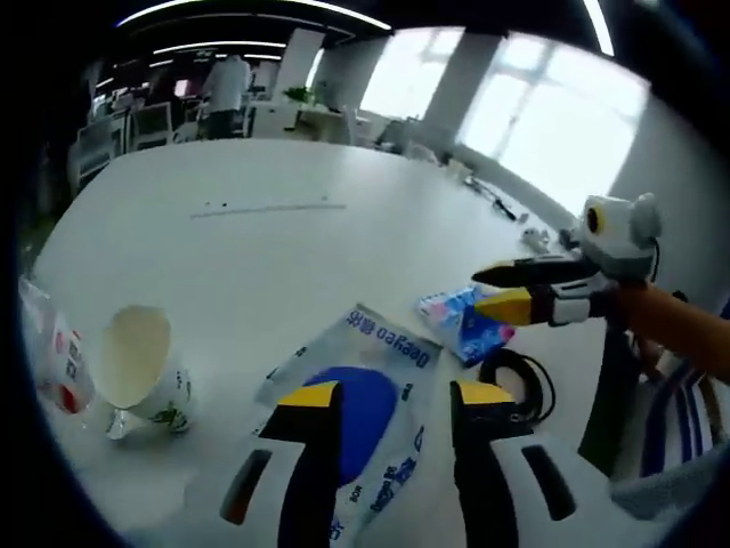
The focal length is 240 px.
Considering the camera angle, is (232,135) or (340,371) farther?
(232,135)

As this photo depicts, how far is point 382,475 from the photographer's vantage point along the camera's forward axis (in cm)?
14.0

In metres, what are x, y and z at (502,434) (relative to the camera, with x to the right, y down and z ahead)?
(0.040, 0.053, 0.065)

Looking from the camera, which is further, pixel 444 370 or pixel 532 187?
pixel 532 187

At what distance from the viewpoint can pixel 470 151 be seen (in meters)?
2.287

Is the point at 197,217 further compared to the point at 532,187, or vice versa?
the point at 532,187

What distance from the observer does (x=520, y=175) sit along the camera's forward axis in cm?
197.2

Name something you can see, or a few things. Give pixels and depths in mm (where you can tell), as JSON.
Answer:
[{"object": "clear wet-wipe pack", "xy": [363, 394]}, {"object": "small red-and-white packet", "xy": [51, 360]}, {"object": "blue tissue packet", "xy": [465, 322]}, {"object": "paper cup", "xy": [139, 371]}, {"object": "white table", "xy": [285, 246], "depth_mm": 309}]

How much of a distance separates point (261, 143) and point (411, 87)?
3.190 metres

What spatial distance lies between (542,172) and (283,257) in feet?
7.923

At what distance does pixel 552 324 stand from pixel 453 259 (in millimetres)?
298

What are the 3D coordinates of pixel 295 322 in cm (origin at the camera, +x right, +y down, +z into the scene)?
(-9.2, 4.1, 22.8)

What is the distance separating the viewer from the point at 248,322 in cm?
20.6

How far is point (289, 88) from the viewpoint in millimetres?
2317

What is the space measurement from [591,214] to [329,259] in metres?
0.310

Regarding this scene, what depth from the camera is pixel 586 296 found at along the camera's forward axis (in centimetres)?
14.0

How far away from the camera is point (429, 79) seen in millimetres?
2424

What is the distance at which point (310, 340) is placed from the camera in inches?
8.01
